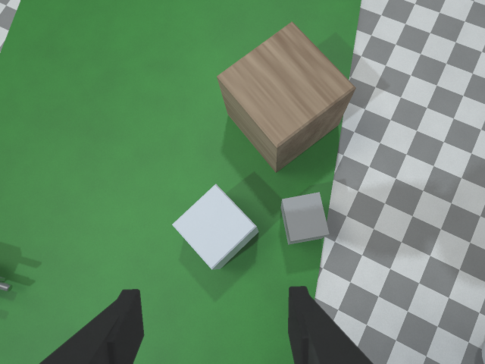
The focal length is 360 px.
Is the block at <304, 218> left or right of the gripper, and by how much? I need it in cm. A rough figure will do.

right: 5 cm

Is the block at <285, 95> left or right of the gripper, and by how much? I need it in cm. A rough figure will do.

right: 4 cm

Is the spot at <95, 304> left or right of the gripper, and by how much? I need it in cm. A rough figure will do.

left: 9 cm

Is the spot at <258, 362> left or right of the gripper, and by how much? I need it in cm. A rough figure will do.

right: 2 cm

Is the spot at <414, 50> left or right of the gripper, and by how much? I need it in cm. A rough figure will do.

right: 14 cm

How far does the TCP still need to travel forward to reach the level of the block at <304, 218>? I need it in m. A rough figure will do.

0.09 m

